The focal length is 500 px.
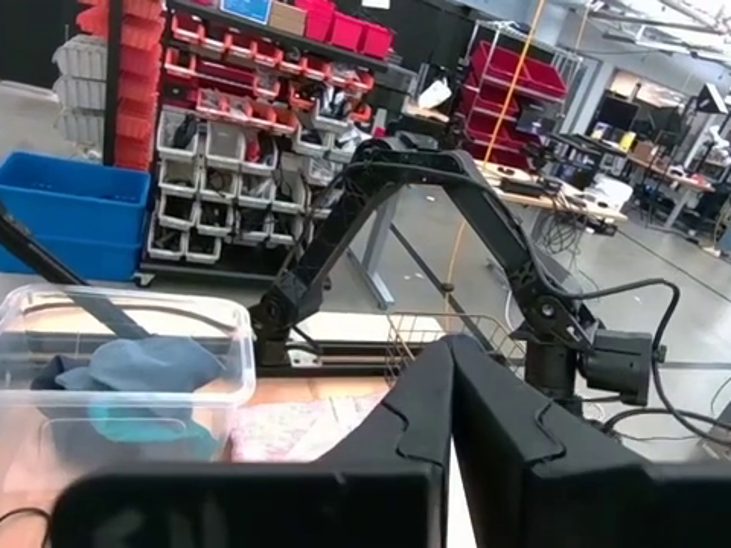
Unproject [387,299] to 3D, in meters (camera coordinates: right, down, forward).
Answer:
(0.129, 0.142, 2.770)

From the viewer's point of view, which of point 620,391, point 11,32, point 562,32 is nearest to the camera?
point 620,391

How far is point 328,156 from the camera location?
7.404 ft

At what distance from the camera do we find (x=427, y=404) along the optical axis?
0.07m

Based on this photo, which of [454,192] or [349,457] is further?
[454,192]

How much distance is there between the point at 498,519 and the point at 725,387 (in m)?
3.77

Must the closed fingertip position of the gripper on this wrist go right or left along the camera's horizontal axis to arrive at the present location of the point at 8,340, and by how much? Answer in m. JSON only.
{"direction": "left", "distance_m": 0.381}

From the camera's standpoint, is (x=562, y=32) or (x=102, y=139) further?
(x=562, y=32)

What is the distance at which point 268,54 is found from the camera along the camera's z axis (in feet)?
6.75

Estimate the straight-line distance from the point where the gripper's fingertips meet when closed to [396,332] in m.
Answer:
0.85

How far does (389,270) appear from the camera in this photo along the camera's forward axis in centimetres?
314.3

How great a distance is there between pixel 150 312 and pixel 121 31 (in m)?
2.12

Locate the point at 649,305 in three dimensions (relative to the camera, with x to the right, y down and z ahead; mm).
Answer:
(2291, 252, 3803)

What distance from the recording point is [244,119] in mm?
2128

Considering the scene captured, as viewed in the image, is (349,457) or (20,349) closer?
(349,457)

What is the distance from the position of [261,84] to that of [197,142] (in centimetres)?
36.4

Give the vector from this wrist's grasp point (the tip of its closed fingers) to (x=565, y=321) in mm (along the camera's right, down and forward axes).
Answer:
(200, 33, 412)

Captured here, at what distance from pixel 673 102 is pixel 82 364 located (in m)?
6.44

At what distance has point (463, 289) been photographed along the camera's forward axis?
10.371ft

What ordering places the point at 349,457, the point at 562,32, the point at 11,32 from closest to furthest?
1. the point at 349,457
2. the point at 11,32
3. the point at 562,32

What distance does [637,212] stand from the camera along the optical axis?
5.87m

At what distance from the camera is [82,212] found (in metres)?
2.02

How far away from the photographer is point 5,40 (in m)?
3.83

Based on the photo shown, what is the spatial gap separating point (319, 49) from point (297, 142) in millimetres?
397

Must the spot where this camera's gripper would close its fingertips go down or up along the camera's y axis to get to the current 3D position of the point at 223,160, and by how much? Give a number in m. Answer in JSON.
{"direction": "up", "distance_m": 0.499}

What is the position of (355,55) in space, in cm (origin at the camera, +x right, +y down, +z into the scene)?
(-4.0, -94.3, 212.9)

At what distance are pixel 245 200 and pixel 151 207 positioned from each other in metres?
0.44
